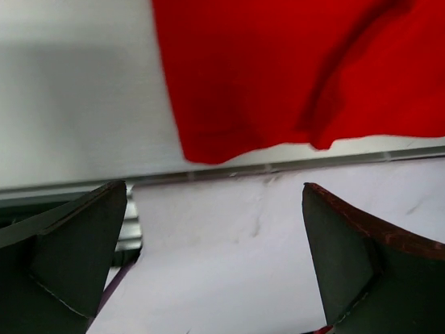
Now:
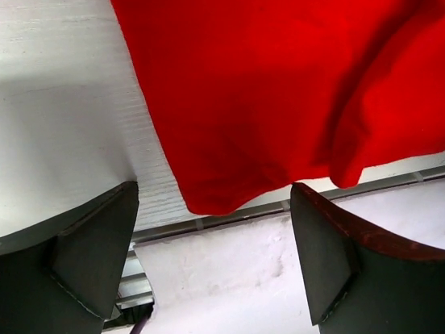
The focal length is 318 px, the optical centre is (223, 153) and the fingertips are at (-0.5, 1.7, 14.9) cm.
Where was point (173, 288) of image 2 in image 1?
[161, 235]
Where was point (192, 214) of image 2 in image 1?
[187, 163]
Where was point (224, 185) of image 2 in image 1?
[217, 141]
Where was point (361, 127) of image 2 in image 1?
[338, 101]
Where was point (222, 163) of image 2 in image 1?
[218, 120]
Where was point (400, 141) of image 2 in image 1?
[371, 119]
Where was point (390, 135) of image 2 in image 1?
[363, 111]
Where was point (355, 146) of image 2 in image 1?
[332, 117]
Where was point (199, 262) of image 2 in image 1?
[186, 213]
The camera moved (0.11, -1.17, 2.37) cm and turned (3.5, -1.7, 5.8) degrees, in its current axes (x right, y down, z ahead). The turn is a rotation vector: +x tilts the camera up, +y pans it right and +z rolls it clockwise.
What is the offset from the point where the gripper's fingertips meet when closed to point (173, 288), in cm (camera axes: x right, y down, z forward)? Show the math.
Match in image 1: (161, 235)
Lens distortion: small
Corrected for the turn = (161, 235) rotated by (-3.5, 1.7, -5.8) degrees = (179, 261)
Disparity in y = 261 − 288 = -27 px
Pixels from centre = 261 − 153 = 108 px
Depth = (focal length × move down − pixels from centre × move ahead) / disparity = (318 × (-1.17) − 108 × 2.37) / (-27) = (-372.06 − 255.96) / (-27) = -628.02 / (-27) = 23.3 cm
Right of the camera = (x − centre x) × depth / focal length = (173 − 223) × 23.3 / 318 = -3.7 cm
Down from the camera = (y − centre y) × depth / focal length = (288 − 153) × 23.3 / 318 = 9.9 cm
Offset = (right, down, depth) − fingertips = (-3.7, 9.9, 23.3) − (-0.5, 1.7, 14.9) = (-3.2, 8.2, 8.4) cm
If I closed now, would that point be between the fingertips? no
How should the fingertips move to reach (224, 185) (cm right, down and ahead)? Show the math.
Match in image 1: (217, 141)
Lens distortion: small
Corrected for the turn = (217, 141) rotated by (-3.5, 1.7, -5.8) degrees = (226, 161)
Disparity in y = 161 − 185 = -24 px
Pixels from centre = 161 − 153 = 8 px
Depth = (focal length × move down − pixels from centre × move ahead) / disparity = (318 × (-1.17) − 8 × 2.37) / (-24) = (-372.06 − 18.96) / (-24) = -391.02 / (-24) = 16.3 cm
Right of the camera = (x − centre x) × depth / focal length = (224 − 223) × 16.3 / 318 = 0.1 cm
Down from the camera = (y − centre y) × depth / focal length = (185 − 153) × 16.3 / 318 = 1.6 cm
Offset = (right, down, depth) − fingertips = (0.1, 1.6, 16.3) − (-0.5, 1.7, 14.9) = (0.6, -0.1, 1.4) cm
If I closed now, would that point be between the fingertips? maybe
